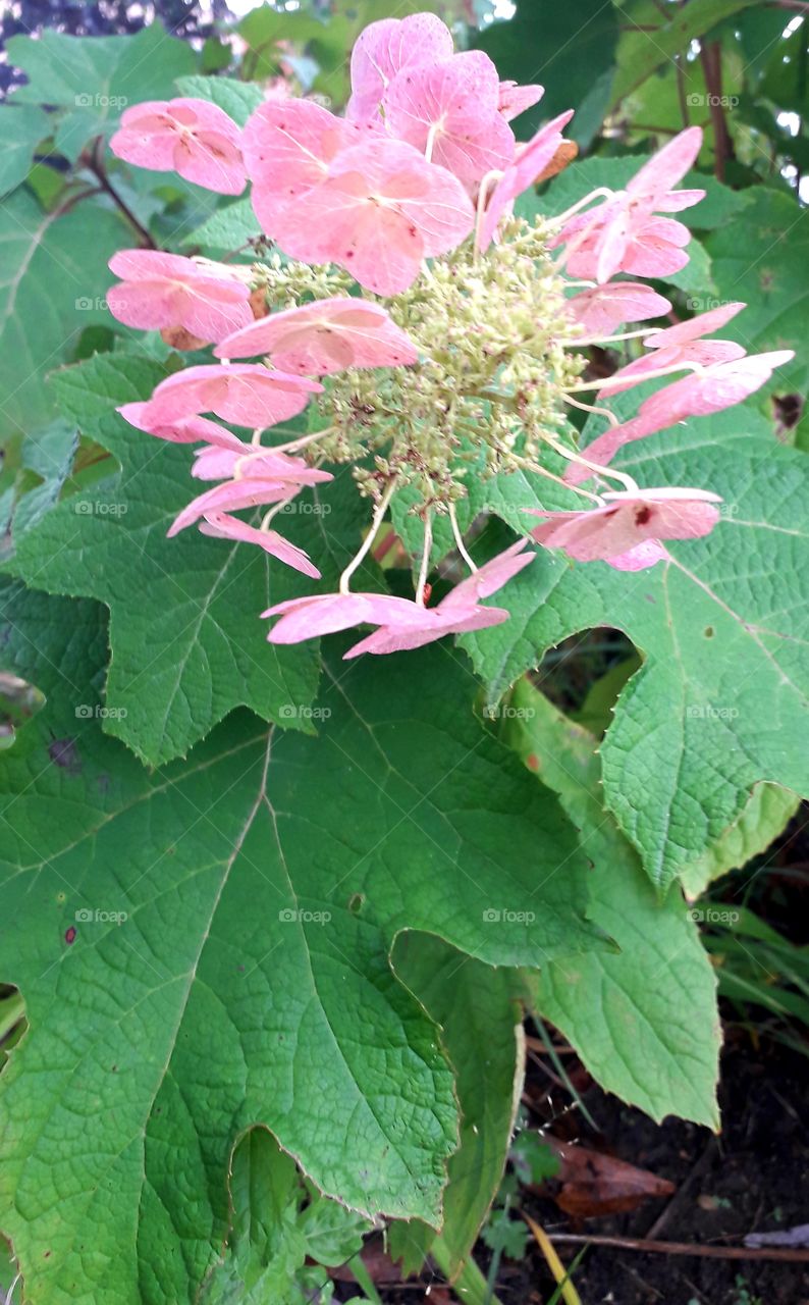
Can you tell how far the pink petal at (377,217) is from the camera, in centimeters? 20.6 cm.
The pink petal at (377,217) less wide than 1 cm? No.
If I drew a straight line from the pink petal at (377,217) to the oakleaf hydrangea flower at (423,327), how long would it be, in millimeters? 22 mm.
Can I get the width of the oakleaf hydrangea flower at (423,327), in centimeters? 12.4 cm.
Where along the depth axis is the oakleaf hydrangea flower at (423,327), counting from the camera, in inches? 8.8 in.
